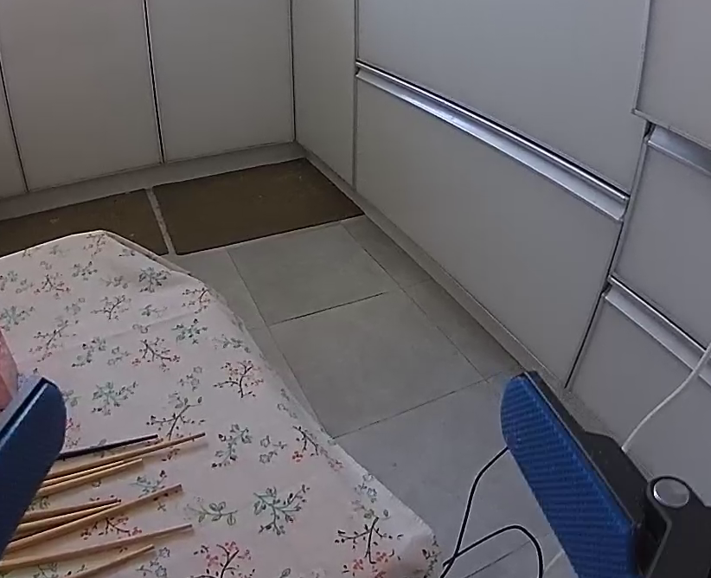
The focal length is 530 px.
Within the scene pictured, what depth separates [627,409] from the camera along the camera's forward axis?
0.663m

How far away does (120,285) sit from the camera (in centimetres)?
66.8

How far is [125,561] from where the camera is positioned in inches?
14.37

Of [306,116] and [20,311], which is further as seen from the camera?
[306,116]

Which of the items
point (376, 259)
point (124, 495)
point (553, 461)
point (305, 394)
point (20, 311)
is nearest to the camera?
point (553, 461)

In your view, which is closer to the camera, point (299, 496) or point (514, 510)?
point (299, 496)

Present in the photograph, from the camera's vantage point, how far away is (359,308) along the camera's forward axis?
1.069m

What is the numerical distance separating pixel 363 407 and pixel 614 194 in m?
0.505

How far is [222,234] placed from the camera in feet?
4.180

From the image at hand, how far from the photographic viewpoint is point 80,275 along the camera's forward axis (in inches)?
26.37

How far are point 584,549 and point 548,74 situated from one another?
685mm

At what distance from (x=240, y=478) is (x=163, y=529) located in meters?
0.083

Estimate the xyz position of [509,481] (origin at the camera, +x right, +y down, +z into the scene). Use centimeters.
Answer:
(23.6, 29.0, 74.2)

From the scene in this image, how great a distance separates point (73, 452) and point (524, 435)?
0.467 metres

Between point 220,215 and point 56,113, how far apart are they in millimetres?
525

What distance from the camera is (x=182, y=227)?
50.84 inches

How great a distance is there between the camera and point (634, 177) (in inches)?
22.41

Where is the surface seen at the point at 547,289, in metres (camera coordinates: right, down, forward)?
(0.291, 0.005, 0.773)

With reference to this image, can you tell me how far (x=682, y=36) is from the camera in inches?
16.03

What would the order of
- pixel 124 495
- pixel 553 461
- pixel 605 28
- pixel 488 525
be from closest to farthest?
pixel 553 461 < pixel 124 495 < pixel 605 28 < pixel 488 525

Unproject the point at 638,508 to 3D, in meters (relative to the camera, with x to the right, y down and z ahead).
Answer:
(0.048, 0.037, 0.074)

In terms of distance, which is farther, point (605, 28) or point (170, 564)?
point (605, 28)

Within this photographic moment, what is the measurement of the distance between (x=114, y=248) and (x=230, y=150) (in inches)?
33.22
